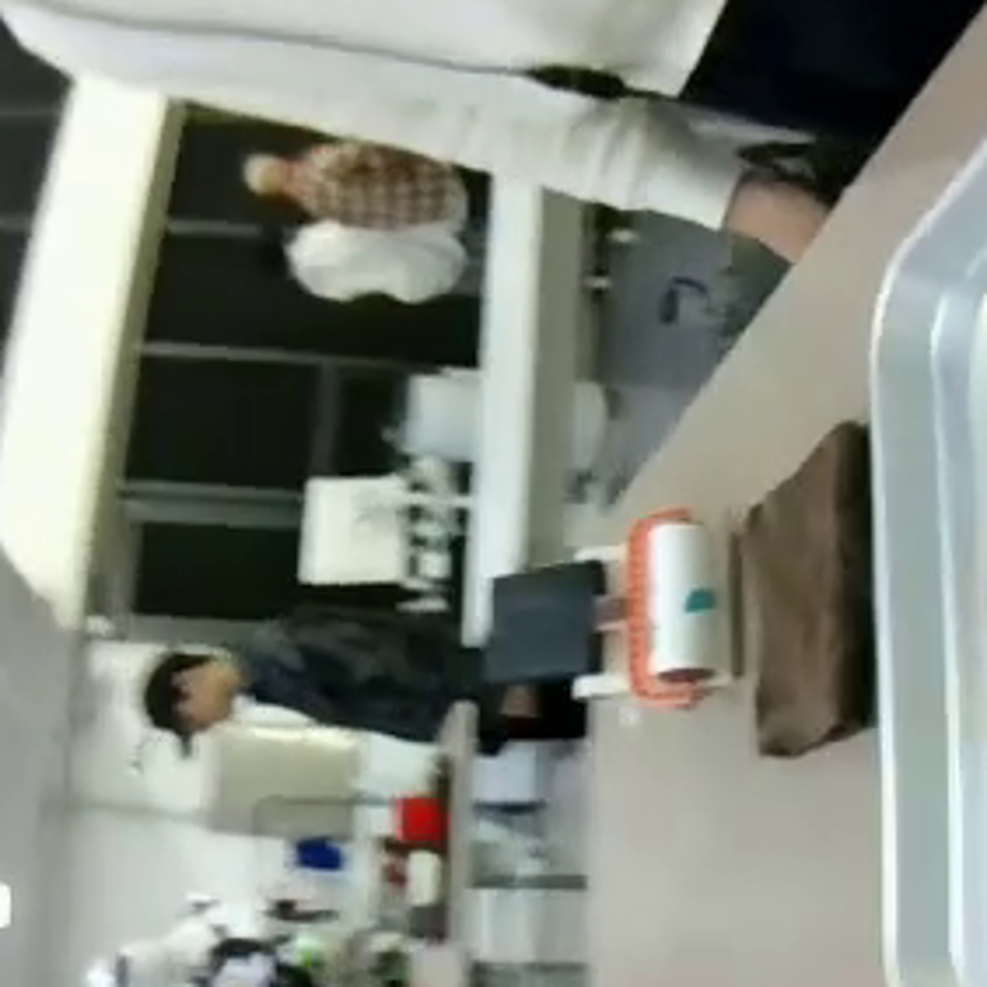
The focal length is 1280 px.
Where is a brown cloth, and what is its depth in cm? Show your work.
Location: (810, 621)
Endpoints: (805, 461), (813, 748)
Apparent size = √((813 − 805)² + (748 − 461)²) = 287 px
Actual size ≈ 16.4 cm
Distance from the camera = focal length × actual size / apparent size = 1280 × 16.4 / 287 = 73.1 cm
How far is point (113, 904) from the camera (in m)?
5.858
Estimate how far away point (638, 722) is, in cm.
110.5
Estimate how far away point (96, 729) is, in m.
5.952
